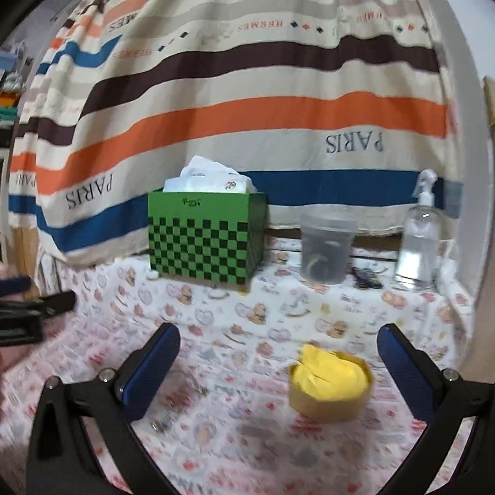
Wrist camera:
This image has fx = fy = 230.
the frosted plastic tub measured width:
0.077 m
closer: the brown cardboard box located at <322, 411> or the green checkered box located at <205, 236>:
the brown cardboard box
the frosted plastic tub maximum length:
0.112 m
